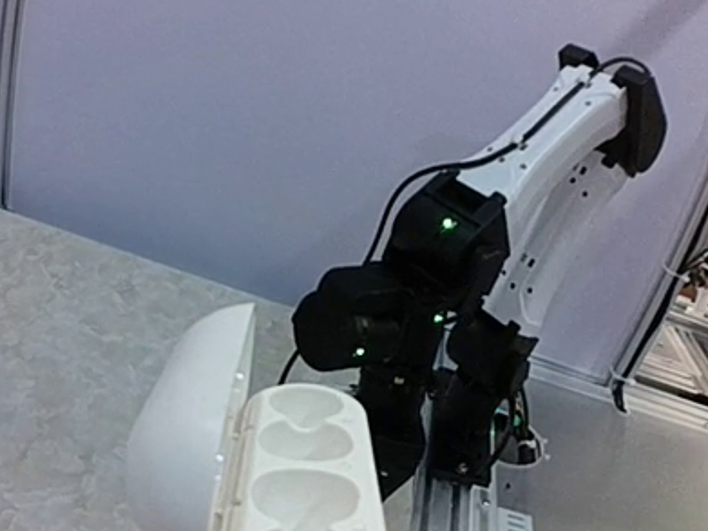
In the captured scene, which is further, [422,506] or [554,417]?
[554,417]

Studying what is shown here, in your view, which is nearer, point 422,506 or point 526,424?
point 422,506

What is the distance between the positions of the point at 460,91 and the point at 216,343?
706 millimetres

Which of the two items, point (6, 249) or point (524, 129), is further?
point (6, 249)

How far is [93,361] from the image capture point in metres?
0.609

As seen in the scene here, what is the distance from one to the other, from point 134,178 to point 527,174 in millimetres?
620

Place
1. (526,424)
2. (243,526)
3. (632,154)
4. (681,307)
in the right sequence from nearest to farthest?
(243,526) < (632,154) < (526,424) < (681,307)

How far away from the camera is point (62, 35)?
2.624 ft

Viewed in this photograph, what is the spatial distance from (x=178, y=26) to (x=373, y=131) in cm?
30.4

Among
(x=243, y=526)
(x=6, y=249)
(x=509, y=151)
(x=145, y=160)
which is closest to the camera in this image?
(x=243, y=526)

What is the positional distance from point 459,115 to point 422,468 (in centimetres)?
43.2

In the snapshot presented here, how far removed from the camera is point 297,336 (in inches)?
17.37

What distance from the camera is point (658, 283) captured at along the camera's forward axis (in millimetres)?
795

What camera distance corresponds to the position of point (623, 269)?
80.2cm

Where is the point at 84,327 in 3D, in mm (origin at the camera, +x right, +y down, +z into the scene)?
(-307, 70, 655)

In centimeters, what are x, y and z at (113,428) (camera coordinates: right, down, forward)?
(-22.4, 15.4, 53.3)

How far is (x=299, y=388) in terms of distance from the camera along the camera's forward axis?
100 mm

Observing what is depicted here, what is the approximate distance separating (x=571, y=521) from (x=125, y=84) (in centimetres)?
80.0

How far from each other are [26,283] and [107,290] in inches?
4.20

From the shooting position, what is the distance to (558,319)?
0.848 meters

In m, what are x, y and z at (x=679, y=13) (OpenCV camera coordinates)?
(0.418, -0.316, 0.667)

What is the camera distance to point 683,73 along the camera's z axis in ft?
2.278

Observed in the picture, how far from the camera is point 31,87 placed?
2.746ft
